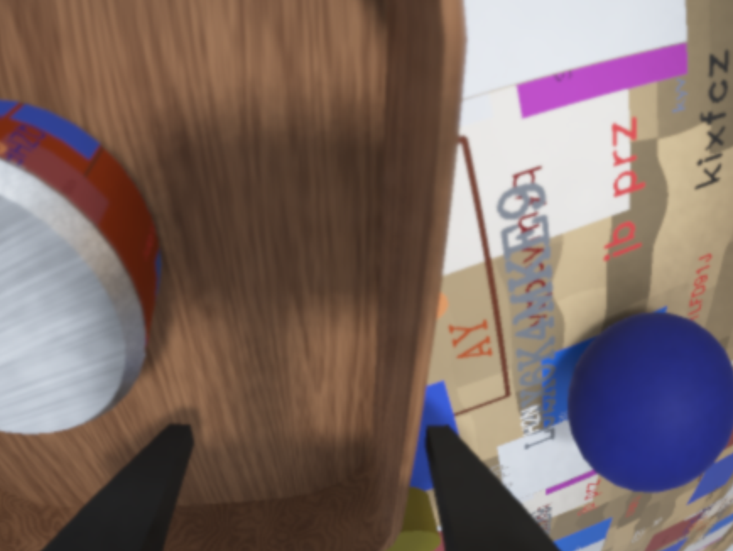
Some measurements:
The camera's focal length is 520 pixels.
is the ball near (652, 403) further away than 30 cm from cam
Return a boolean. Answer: False
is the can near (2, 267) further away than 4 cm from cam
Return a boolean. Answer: True
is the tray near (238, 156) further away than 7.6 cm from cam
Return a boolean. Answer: True
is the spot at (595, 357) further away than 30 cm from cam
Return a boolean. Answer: False
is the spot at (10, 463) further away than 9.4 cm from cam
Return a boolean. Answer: True
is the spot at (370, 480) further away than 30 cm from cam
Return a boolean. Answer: False
